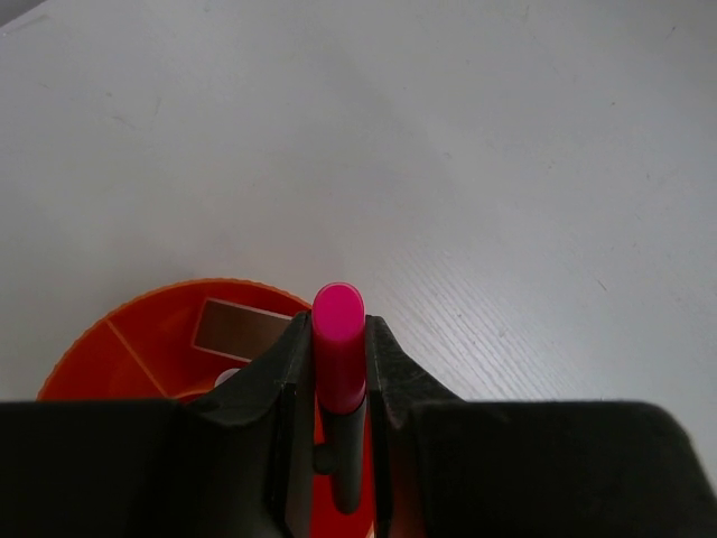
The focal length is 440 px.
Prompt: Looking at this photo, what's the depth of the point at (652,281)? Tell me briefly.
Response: Roughly 330 mm from the viewpoint.

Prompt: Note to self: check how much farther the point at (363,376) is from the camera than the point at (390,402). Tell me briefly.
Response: By about 56 mm.

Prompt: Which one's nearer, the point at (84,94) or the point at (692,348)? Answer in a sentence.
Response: That's the point at (84,94).

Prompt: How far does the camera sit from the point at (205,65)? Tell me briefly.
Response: Estimated at 293 mm.

